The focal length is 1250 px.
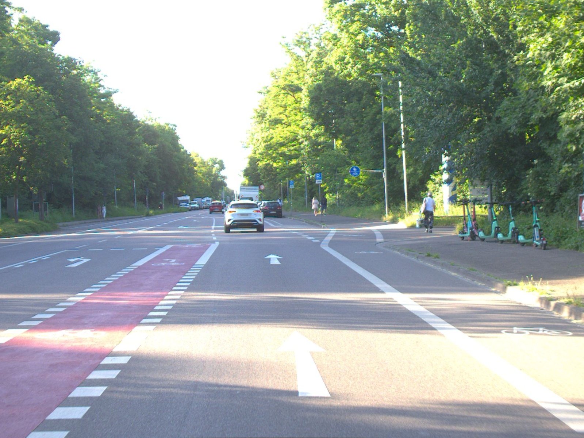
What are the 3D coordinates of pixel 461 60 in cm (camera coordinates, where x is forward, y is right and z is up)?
(4011, 543, 506)

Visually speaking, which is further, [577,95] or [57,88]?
[57,88]

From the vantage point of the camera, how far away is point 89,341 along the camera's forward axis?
44.5ft

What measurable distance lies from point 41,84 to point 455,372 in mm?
64430

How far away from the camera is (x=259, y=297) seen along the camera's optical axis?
19.5m

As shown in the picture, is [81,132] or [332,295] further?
[81,132]

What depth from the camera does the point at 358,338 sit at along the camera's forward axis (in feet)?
45.3

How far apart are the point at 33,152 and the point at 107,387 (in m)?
64.5

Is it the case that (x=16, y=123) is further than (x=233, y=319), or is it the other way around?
(x=16, y=123)

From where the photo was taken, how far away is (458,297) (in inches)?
771

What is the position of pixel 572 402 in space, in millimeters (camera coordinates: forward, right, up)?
(9726, 2173, -1408)

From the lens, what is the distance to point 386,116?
250 feet

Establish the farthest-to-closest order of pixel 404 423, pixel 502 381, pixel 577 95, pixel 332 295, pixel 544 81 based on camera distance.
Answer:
pixel 544 81, pixel 577 95, pixel 332 295, pixel 502 381, pixel 404 423

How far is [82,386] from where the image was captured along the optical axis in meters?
10.3

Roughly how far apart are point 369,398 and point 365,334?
4.69 metres

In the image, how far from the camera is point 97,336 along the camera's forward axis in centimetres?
1401

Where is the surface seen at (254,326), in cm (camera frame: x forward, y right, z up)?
(1503, -45, -128)

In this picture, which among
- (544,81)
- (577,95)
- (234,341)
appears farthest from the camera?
(544,81)

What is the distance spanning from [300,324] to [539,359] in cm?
382

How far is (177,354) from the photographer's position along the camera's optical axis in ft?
40.8

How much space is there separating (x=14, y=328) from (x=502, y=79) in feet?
86.9

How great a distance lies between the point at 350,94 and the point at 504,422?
70191 millimetres

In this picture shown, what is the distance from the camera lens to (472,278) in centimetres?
2451
